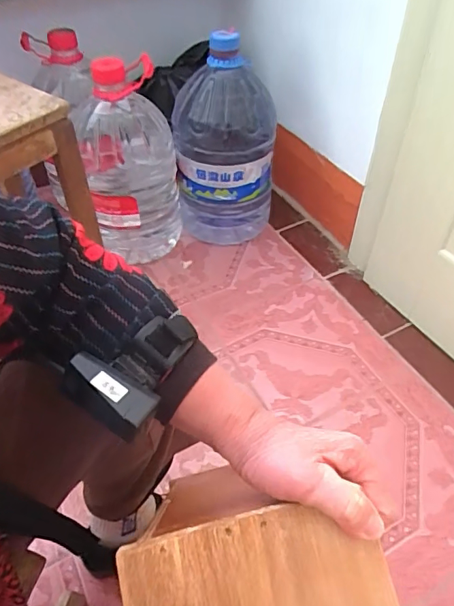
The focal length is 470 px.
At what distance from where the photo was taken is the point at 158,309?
35.7cm

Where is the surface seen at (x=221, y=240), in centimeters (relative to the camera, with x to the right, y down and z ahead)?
(-1.3, -15.2, 114.8)

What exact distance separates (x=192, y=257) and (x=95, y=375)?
843mm

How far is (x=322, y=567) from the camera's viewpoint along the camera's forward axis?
0.283 meters

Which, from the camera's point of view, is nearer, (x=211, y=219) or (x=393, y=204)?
(x=393, y=204)

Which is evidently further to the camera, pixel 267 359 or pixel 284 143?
pixel 284 143

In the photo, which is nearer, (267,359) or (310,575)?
(310,575)

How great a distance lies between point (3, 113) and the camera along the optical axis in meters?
0.679

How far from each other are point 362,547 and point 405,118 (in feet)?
2.644

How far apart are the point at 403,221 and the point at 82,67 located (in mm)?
767

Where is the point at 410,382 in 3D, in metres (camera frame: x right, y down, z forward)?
(0.350, 0.149, 0.891)

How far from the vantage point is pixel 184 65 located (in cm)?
110.0

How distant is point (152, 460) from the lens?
55.4 centimetres

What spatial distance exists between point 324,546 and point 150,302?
0.656 feet

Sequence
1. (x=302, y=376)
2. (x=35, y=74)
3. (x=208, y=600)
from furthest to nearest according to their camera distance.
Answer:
(x=35, y=74), (x=302, y=376), (x=208, y=600)

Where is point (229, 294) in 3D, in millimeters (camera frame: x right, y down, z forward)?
(7, -19, 1054)

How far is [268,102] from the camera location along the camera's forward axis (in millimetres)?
1082

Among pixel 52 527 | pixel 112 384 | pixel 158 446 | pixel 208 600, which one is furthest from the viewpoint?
pixel 158 446

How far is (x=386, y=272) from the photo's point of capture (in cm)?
103.0

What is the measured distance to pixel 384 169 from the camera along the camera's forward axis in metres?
0.955

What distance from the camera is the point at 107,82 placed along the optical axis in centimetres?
86.8

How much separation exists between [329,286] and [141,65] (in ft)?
1.968

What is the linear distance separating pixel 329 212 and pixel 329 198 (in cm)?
3.9
